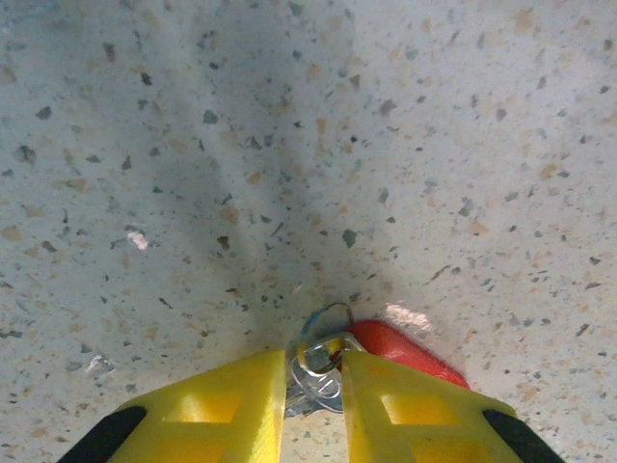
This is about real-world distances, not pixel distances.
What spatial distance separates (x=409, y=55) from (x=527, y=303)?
0.228 ft

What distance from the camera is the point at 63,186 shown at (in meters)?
0.075

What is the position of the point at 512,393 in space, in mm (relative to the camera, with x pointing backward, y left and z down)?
(-109, -60, 48)

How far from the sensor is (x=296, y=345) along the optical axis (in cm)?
9.5

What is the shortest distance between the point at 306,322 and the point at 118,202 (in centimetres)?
5.1

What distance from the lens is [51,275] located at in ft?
0.268

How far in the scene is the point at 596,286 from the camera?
97 mm

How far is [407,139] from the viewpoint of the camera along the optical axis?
3.04 inches

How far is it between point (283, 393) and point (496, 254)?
0.061 meters

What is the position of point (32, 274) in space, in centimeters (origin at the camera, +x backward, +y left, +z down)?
(-8.1, 6.0, 1.0)

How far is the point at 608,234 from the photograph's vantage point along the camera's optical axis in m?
0.091

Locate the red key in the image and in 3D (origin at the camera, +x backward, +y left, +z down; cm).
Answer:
[405, 350], at (-9.6, -2.5, 3.1)

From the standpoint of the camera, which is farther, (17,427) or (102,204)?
(17,427)

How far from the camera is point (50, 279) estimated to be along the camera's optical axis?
82 millimetres

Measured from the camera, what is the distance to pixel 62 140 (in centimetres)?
7.1

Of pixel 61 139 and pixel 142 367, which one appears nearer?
pixel 61 139

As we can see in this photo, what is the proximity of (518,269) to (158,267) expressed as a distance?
0.086 meters
